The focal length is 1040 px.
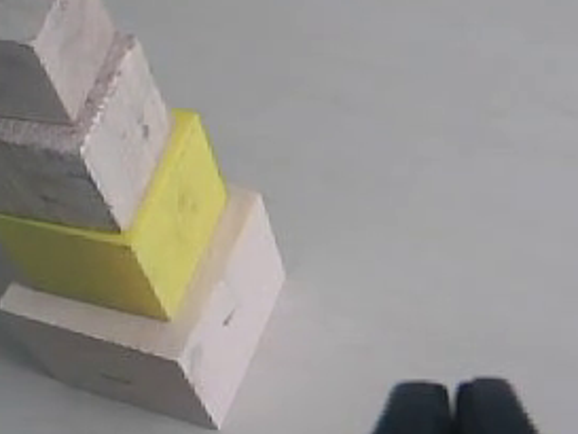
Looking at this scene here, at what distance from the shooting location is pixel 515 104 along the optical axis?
1.811 feet

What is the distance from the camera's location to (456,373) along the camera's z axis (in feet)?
1.570

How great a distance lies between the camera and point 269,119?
22.53 inches

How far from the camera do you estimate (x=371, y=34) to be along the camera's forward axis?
594 millimetres

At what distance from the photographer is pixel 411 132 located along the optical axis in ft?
1.816

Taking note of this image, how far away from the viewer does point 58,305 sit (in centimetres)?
43.6

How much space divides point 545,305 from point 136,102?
0.229m

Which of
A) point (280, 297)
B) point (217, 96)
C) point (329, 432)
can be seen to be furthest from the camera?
point (217, 96)

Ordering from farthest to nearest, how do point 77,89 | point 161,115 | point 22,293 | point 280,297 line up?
point 280,297
point 22,293
point 161,115
point 77,89

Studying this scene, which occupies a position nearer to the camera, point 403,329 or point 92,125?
point 92,125

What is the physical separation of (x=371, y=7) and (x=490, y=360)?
0.232m

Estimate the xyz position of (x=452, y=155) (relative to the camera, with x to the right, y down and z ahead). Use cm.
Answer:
(8.5, -3.2, 54.2)

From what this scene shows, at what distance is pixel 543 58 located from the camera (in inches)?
22.30

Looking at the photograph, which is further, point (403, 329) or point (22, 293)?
point (403, 329)

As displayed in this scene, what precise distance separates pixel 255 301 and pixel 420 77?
0.170 metres

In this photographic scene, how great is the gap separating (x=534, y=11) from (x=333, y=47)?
0.118 metres

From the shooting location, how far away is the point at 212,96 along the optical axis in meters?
0.587

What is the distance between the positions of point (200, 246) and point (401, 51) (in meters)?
0.211

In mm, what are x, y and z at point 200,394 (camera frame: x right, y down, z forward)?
(-36, 74, 450)

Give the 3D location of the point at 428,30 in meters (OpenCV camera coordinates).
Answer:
(0.079, -0.107, 0.589)

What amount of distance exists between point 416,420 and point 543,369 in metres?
0.385

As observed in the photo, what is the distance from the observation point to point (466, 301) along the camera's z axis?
496 millimetres

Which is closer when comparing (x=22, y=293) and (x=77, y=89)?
(x=77, y=89)
